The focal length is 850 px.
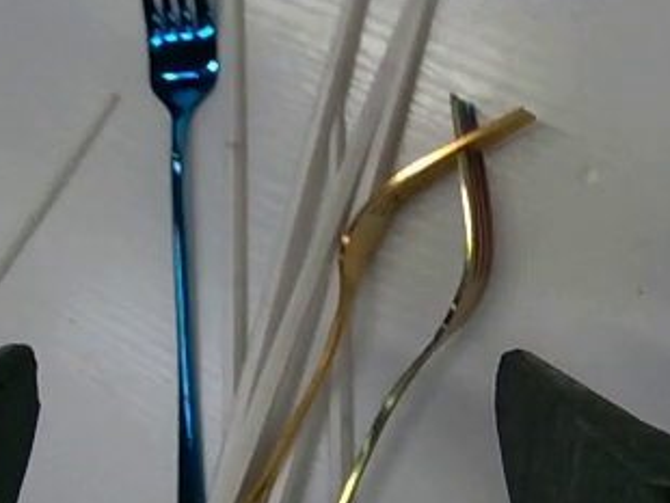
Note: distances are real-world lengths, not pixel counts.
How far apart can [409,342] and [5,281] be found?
0.473ft

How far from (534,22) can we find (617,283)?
7.5 cm

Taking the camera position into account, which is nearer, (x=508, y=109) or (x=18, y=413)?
(x=18, y=413)

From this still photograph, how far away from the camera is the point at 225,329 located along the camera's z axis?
0.27m

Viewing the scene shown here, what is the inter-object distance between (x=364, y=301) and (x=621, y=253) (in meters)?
0.07

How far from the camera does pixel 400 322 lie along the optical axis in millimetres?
254

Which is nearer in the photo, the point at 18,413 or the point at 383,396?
the point at 18,413

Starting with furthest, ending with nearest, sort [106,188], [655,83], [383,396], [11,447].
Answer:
1. [106,188]
2. [383,396]
3. [655,83]
4. [11,447]

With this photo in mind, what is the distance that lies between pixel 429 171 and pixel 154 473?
13.8cm

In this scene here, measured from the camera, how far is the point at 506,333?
0.806 feet

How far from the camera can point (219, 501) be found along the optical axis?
27.1 centimetres

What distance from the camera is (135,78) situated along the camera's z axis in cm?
27.2

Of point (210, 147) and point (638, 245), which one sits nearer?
point (638, 245)

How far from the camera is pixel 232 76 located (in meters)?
0.26

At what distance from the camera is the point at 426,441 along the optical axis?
0.836ft

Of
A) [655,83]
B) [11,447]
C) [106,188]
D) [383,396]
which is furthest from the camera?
[106,188]

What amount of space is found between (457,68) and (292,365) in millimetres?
102

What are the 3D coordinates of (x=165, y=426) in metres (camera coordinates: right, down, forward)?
(-0.057, 0.058, 0.280)

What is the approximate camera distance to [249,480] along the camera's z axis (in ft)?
0.88

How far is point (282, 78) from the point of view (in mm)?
258

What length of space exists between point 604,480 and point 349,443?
0.17 metres

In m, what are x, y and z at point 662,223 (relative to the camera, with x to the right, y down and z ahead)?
(0.088, -0.007, 0.231)

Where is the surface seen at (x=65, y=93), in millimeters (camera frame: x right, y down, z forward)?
(-90, -53, 279)
